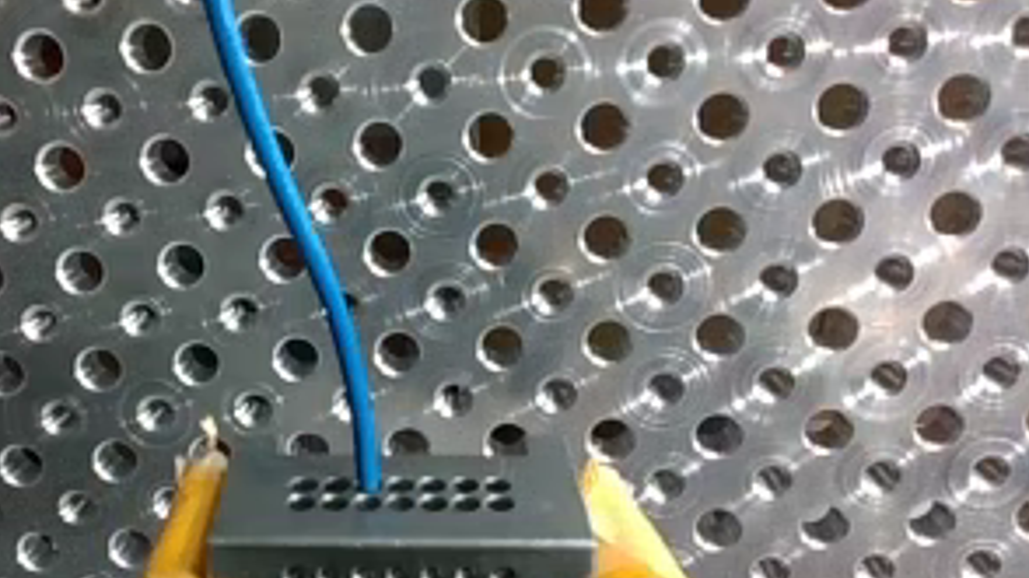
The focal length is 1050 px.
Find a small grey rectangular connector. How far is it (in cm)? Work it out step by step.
Position in the image: (470, 534)
Opposite edges: (211, 530), (589, 530)
Size in the image = 589 − 211 = 378 px
Actual size ≈ 4.0 cm
Distance = focal length × actual size ÷ size in the image = 1050 × 4.0 ÷ 378 = 11.1 cm
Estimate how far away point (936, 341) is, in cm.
19.5
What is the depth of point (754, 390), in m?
0.200
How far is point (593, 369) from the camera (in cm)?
20.1
